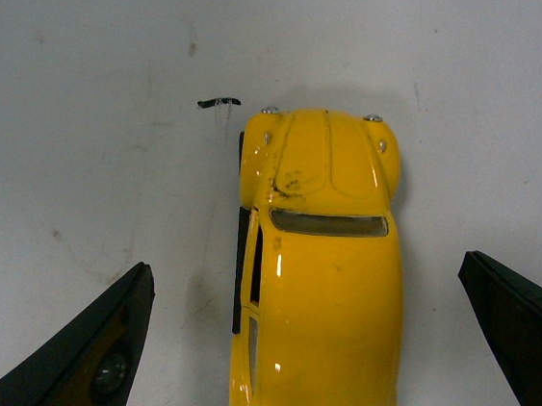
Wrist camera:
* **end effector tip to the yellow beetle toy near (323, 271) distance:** 11 mm
